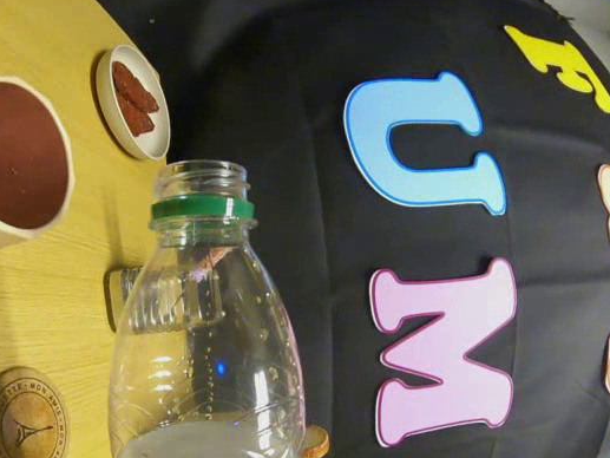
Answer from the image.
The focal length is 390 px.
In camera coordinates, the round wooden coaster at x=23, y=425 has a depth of 17.8 cm.
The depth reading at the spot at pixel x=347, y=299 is 63.3 cm.
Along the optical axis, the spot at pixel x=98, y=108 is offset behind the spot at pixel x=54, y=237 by 15.1 cm.
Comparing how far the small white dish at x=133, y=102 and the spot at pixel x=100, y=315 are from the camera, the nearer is the spot at pixel x=100, y=315.
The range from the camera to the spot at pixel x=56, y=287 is 28.8 cm.
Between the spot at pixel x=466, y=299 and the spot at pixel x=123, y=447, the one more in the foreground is the spot at pixel x=123, y=447.
